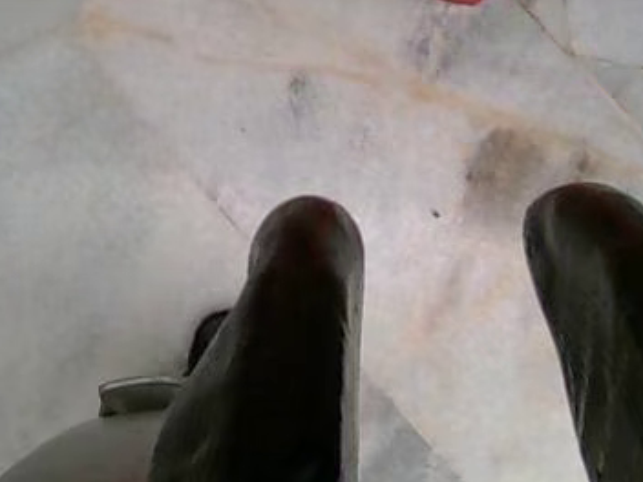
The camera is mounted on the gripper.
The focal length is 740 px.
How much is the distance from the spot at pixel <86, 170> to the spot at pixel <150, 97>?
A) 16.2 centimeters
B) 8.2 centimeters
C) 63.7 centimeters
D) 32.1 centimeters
B

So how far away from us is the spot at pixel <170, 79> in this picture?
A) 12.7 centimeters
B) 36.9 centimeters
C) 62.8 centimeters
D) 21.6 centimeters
C

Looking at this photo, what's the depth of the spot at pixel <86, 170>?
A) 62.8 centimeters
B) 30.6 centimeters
A

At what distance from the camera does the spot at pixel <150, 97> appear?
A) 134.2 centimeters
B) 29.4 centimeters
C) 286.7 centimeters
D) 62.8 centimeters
D

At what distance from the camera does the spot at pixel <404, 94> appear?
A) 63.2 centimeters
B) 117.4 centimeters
A

